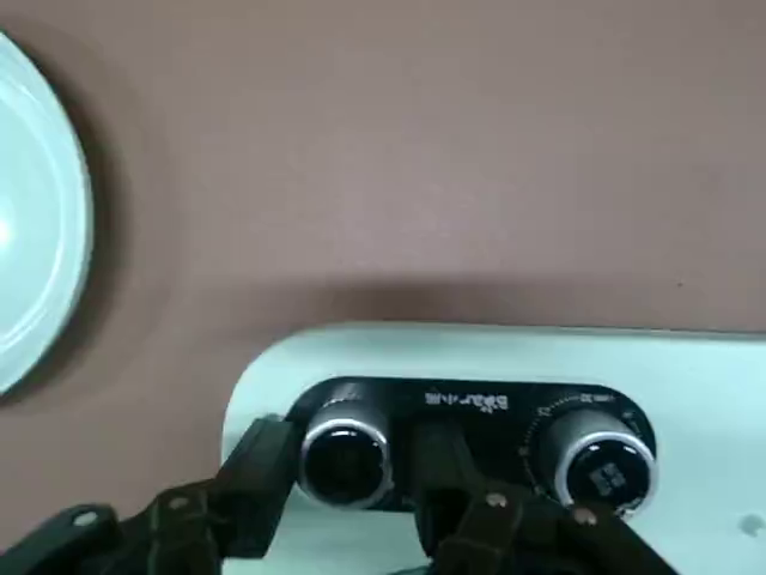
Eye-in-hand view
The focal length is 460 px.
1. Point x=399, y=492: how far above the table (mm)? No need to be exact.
58
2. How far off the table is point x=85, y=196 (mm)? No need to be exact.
24
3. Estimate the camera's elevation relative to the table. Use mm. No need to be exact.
223
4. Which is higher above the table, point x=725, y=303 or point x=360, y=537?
point x=360, y=537
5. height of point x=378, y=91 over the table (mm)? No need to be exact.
0
